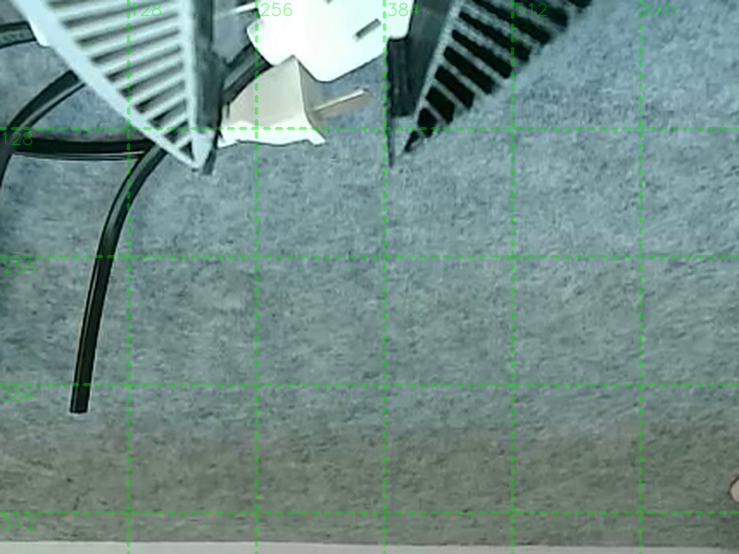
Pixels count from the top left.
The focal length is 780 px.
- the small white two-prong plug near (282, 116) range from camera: 193 mm
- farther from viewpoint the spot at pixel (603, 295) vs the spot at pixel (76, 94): the spot at pixel (603, 295)
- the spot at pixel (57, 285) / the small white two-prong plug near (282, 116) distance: 107 mm
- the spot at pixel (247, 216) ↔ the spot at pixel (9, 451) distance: 160 mm
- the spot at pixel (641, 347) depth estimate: 322 mm
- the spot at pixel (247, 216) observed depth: 240 mm
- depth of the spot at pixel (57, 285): 251 mm
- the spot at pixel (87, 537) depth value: 377 mm
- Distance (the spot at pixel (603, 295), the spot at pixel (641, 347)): 43 mm
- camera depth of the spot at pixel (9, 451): 316 mm
